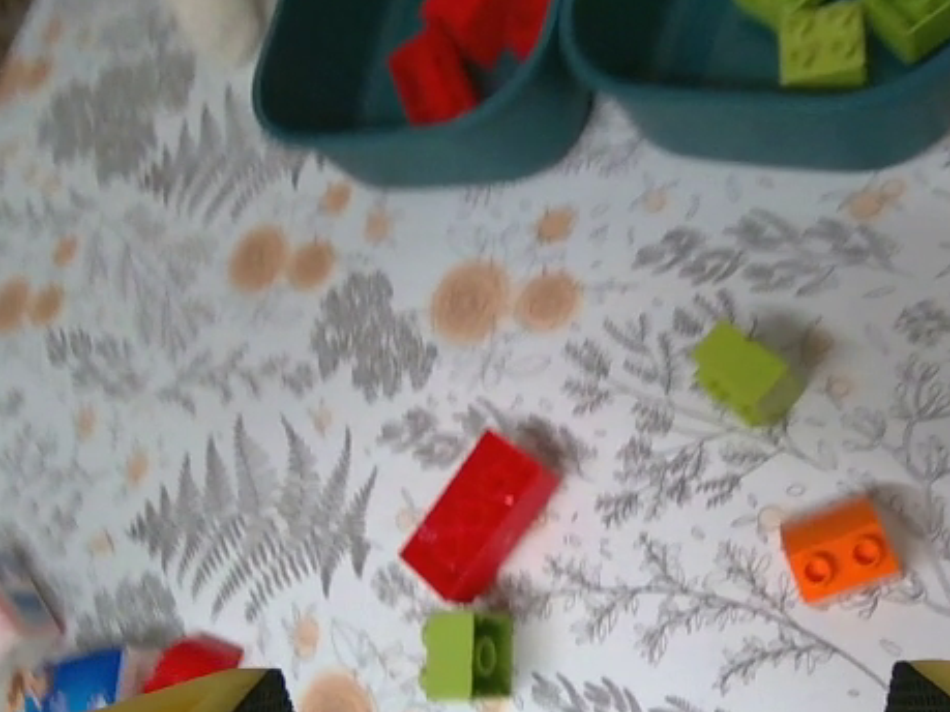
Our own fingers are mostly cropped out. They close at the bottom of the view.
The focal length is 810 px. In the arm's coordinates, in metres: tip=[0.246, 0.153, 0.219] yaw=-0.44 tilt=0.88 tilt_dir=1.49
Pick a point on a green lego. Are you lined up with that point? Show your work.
Green lego: at (922, 1)
Where the gripper would land if lowered vertically: (828, 701)
Error right in the picture ≈ 0.069 m
Error up in the picture ≈ 0.249 m
Picture right, in the arm's axes = (cos(yaw), sin(yaw)) = (cos(-0.44), sin(-0.44)) = (0.905, -0.426)
Picture up, in the arm's axes = (-sin(yaw), cos(yaw)) = (0.426, 0.905)
Move = error right × picture right + error up × picture up = 0.069 × (0.905, -0.426) + 0.249 × (0.426, 0.905) = (0.169, 0.196) m
New position = tip + move = (0.246, 0.153) + (0.169, 0.196) = (0.415, 0.349) m
Distance to move = √(0.169² + 0.196²) = 0.259 m
Lined up (within 0.02 m)? 0.259 ≥ 0.02, so no
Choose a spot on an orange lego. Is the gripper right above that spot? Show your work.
Orange lego: at (839, 551)
Where the gripper would land if lowered vertically: (828, 701)
Error right in the picture ≈ 0.012 m
Error up in the picture ≈ 0.044 m
Picture right, in the arm's axes = (cos(yaw), sin(yaw)) = (cos(-0.44), sin(-0.44)) = (0.905, -0.426)
Picture up, in the arm's axes = (-sin(yaw), cos(yaw)) = (0.426, 0.905)
Move = error right × picture right + error up × picture up = 0.012 × (0.905, -0.426) + 0.044 × (0.426, 0.905) = (0.030, 0.035) m
New position = tip + move = (0.246, 0.153) + (0.030, 0.035) = (0.276, 0.188) m
Distance to move = √(0.030² + 0.035²) = 0.046 m
Lined up (within 0.02 m)? 0.046 ≥ 0.02, so no
